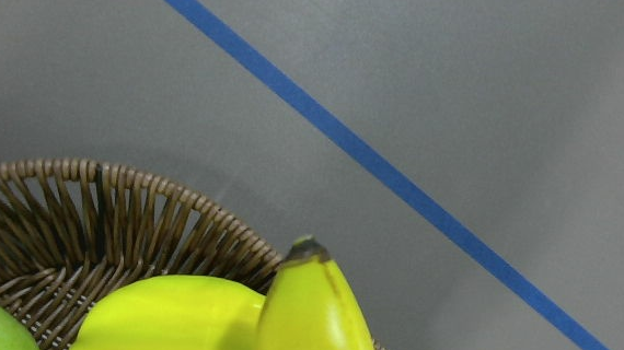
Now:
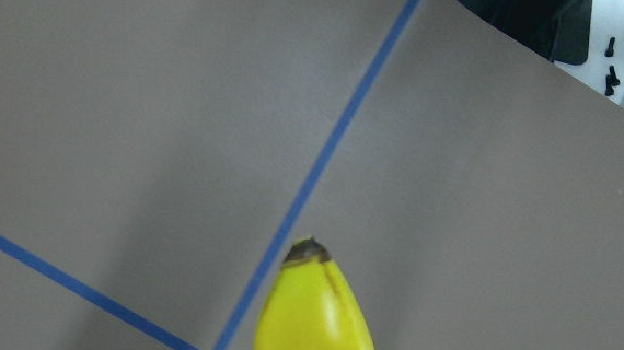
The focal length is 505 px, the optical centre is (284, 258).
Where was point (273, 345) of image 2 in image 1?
moved
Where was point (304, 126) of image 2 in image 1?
out of view
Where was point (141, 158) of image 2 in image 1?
out of view
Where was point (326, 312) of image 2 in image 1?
moved
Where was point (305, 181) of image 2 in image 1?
out of view
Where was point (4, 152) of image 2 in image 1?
out of view
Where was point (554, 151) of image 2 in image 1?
out of view
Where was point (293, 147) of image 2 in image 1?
out of view
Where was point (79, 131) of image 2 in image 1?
out of view
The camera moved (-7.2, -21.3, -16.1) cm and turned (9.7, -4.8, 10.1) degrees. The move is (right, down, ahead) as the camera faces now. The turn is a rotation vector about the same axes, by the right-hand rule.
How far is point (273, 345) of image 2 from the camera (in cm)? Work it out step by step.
Same point in image 1: it moved, so can't triangulate
Estimated depth ~ 14.1 cm
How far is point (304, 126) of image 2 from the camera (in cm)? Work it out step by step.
Same point in image 1: out of view, so can't triangulate
Estimated depth ~ 45.5 cm
